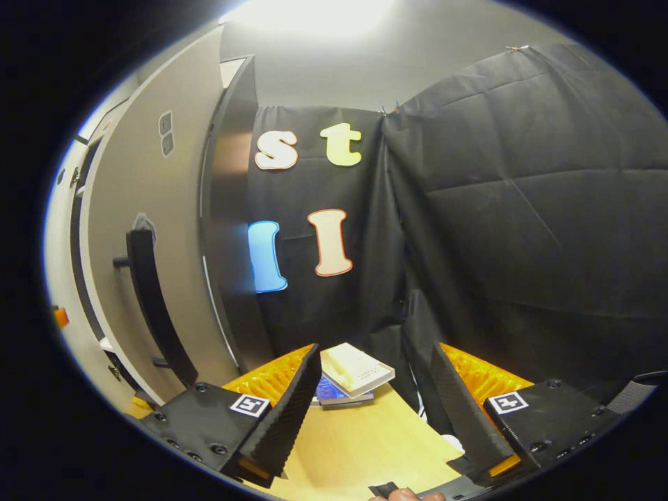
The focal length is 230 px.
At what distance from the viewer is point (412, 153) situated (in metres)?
0.755

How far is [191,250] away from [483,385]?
1.189ft

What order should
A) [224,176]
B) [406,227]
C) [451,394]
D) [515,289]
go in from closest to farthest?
[451,394], [224,176], [515,289], [406,227]

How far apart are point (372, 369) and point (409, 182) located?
79.2cm

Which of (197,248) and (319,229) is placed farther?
(319,229)

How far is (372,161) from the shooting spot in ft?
3.136

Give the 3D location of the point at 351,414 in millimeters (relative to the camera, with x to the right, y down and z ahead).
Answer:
(22, 563, 497)

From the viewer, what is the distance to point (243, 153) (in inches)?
19.15

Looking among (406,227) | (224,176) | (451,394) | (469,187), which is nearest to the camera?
(451,394)

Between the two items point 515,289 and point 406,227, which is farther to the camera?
point 406,227

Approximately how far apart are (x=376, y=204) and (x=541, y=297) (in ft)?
2.541

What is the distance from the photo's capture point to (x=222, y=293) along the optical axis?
0.324m

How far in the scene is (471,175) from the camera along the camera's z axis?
52.1cm

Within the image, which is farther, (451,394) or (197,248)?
(197,248)

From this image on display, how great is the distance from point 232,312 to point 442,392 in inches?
14.01

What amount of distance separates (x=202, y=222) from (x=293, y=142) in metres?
0.743

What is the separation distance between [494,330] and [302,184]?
933 mm

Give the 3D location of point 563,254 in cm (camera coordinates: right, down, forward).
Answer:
(51.1, 0.6, 29.3)

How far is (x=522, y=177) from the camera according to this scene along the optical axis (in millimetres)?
369

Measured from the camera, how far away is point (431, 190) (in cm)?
68.2

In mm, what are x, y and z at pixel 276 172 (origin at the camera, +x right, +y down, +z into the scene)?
(-247, -359, 837)

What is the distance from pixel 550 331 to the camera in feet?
1.055

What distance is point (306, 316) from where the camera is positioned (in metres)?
0.883
